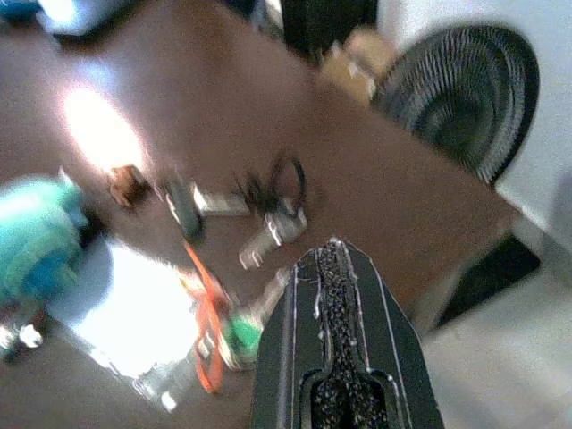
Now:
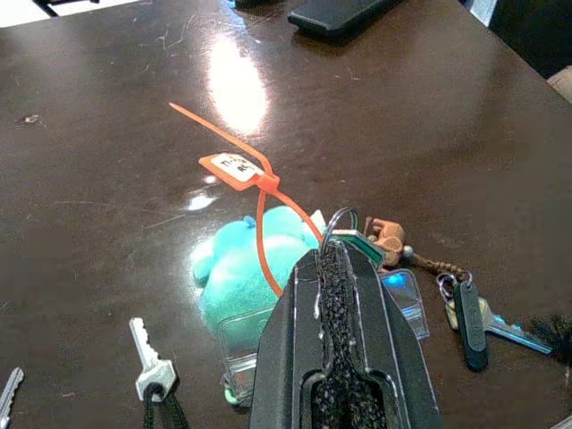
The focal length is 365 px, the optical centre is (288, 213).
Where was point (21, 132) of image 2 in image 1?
out of view
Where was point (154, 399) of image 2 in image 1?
out of view
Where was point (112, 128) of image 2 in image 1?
out of view
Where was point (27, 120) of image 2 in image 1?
out of view
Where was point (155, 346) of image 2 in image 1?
out of view
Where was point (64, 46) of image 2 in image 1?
out of view
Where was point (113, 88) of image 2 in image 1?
out of view
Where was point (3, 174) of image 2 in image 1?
out of view
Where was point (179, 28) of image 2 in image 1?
out of view
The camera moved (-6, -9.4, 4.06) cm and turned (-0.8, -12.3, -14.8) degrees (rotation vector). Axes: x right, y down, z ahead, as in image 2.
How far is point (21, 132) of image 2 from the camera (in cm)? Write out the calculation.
In image 1: out of view, so can't triangulate
Estimated depth ~ 37.1 cm
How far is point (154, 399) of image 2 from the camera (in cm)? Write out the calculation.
In image 1: out of view, so can't triangulate
Estimated depth ~ 19.2 cm
